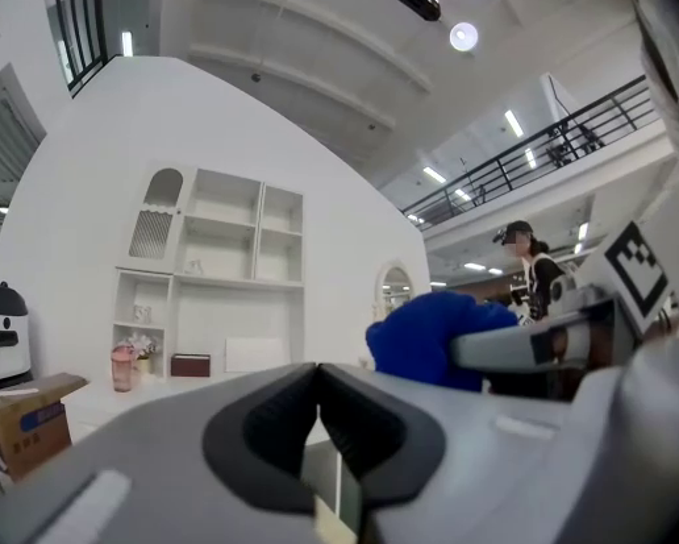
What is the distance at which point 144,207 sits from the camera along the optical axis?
681mm

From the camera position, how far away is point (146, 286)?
800 mm

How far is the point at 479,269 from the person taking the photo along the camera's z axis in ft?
19.089

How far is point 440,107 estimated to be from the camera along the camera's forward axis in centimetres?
383.2

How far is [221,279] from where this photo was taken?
88.0cm

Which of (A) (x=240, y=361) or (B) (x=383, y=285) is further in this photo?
(B) (x=383, y=285)

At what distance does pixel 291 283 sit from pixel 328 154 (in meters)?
1.501

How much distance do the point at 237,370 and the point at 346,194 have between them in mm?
1714

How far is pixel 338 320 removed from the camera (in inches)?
58.13

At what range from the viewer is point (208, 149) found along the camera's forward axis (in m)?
1.122

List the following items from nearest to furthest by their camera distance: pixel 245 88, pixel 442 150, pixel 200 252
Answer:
pixel 200 252 < pixel 245 88 < pixel 442 150

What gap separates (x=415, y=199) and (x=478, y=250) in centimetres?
233.6

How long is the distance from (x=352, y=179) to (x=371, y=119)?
4128 millimetres

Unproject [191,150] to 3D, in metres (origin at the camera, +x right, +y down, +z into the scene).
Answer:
(-1.043, -0.877, 1.041)

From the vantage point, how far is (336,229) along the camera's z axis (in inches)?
65.06

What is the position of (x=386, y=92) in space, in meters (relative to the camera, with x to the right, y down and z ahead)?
(1.306, -4.445, 3.897)

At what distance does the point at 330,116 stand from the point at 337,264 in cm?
477.5

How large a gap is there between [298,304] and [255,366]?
0.456m

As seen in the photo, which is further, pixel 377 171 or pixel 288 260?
pixel 377 171

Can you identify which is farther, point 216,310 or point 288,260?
point 288,260

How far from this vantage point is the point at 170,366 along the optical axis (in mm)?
716

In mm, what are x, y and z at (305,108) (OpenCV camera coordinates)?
(-723, -4029, 3956)

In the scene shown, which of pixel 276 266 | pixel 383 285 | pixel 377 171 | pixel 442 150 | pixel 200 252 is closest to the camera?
pixel 200 252
